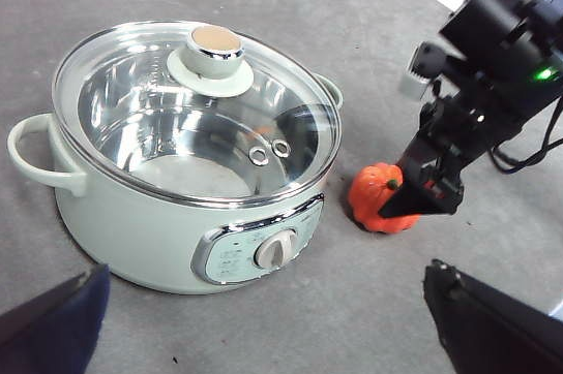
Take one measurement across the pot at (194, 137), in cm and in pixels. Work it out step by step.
Physical size ≈ 24.1 cm
Edge pixels: (53, 84), (315, 227)
Size in pixels = sqrt((315 - 53)^2 + (227 - 84)^2) = 298 px
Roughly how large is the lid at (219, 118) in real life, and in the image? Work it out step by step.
Physical size ≈ 23.8 cm
Edge pixels: (53, 85), (339, 142)
Size in pixels = sqrt((339 - 53)^2 + (142 - 85)^2) = 292 px
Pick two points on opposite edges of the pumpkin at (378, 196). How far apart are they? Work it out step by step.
Physical size ≈ 8.0 cm
Edge pixels: (366, 166), (394, 233)
Size in pixels = sqrt((394 - 366)^2 + (233 - 166)^2) = 73 px
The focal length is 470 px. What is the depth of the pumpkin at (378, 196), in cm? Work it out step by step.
Distance = focal length * physical size / size in pixels = 470 * 8.0 / 73 = 51.5 cm
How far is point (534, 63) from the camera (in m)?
0.369
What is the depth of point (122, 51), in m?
0.437
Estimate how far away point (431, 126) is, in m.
0.450
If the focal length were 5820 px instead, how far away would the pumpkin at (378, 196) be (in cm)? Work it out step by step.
Distance = focal length * physical size / size in pixels = 5820 * 8.0 / 73 = 637.8 cm
